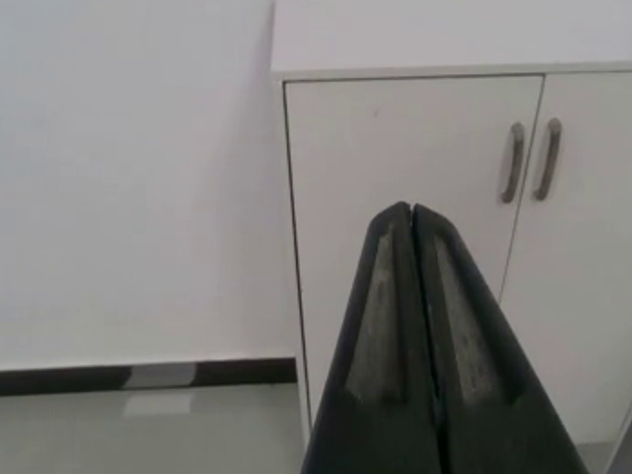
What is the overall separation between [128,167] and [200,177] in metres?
0.105

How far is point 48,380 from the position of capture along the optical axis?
3.779 ft

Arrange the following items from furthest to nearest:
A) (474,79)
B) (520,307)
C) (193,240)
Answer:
(193,240), (520,307), (474,79)

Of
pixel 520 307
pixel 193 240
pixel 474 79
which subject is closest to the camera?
pixel 474 79

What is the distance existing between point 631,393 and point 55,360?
3.313 feet

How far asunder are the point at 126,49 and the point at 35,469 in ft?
2.376

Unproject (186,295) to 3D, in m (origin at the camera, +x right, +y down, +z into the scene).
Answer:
(-0.227, 0.102, 1.065)

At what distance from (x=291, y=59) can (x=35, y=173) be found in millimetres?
505

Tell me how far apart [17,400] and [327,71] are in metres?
0.948

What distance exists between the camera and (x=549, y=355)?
840 mm

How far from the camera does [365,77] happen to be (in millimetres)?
575

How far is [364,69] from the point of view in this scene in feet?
1.872

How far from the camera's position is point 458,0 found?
738 millimetres

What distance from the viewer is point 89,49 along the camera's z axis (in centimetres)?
80.6

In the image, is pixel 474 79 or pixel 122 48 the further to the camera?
pixel 122 48

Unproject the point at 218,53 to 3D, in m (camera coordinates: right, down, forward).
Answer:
(-0.130, -0.246, 0.818)

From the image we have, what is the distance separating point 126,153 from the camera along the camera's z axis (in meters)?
0.897

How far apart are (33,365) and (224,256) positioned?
438 mm

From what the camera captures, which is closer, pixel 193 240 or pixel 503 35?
pixel 503 35

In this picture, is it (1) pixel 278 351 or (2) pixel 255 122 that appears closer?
(2) pixel 255 122

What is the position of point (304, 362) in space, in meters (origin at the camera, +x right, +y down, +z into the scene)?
(-0.016, 0.174, 0.826)

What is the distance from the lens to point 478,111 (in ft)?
1.972

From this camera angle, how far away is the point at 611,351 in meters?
0.851
